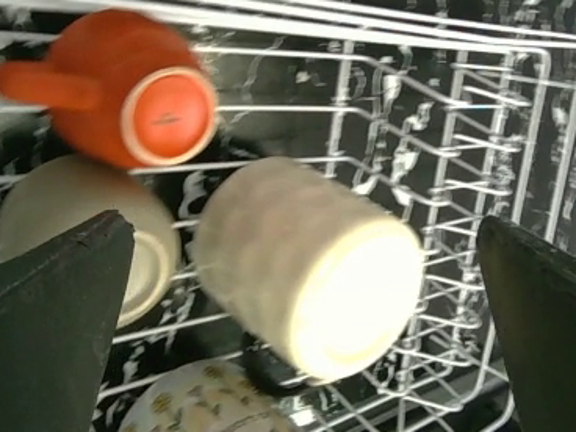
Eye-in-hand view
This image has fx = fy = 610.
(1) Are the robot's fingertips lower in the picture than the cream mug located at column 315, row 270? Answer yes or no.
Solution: no
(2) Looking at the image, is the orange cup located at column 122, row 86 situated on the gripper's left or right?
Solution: left
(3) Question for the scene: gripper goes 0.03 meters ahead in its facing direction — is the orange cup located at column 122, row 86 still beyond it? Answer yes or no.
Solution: yes
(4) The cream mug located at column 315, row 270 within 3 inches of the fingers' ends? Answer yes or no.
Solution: no
